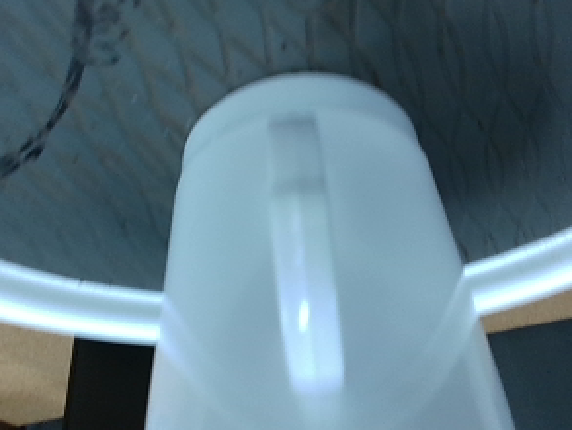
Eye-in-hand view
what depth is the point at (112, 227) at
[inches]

7.1 inches.

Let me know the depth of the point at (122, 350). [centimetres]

The depth is 54.1 centimetres.

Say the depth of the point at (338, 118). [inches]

It's roughly 5.3 inches from the lens.

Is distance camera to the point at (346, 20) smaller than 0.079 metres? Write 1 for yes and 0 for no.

0

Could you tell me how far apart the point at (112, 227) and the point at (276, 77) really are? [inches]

approx 2.9 inches

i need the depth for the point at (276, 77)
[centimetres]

14.0 centimetres from the camera.

